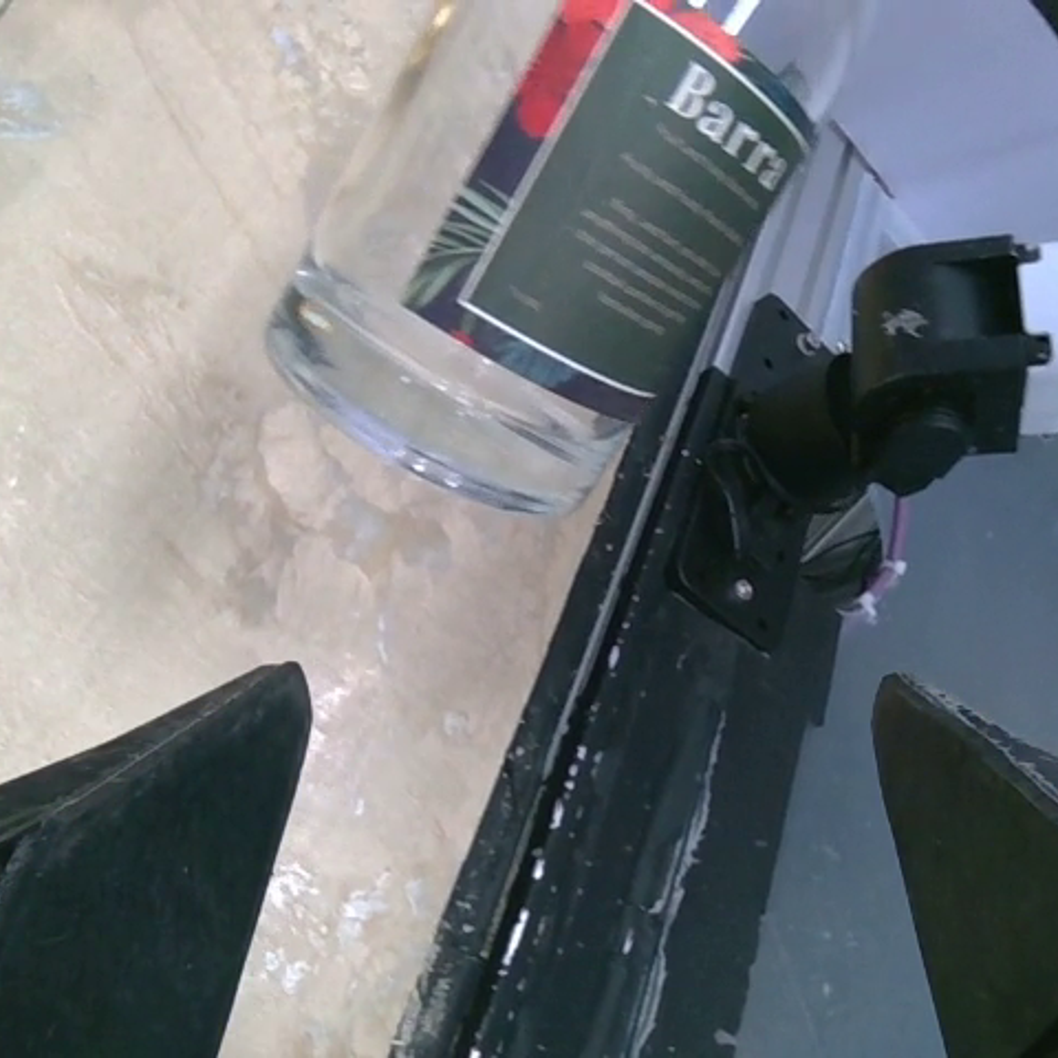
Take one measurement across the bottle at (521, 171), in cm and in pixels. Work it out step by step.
Actual size ~ 8.2 cm
Edge pixels: (390, 100), (725, 283)
Size in pixels = sqrt((725 - 390)**2 + (283 - 100)**2) = 382 px
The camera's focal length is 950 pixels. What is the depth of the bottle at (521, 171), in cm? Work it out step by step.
Depth = focal length * actual size / size in pixels = 950 * 8.2 / 382 = 20.4 cm
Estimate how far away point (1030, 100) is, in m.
0.602
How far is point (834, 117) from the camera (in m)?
0.649
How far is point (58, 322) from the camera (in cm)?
28.3
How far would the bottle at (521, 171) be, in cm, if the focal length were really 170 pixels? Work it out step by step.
Depth = focal length * actual size / size in pixels = 170 * 8.2 / 382 = 3.6 cm
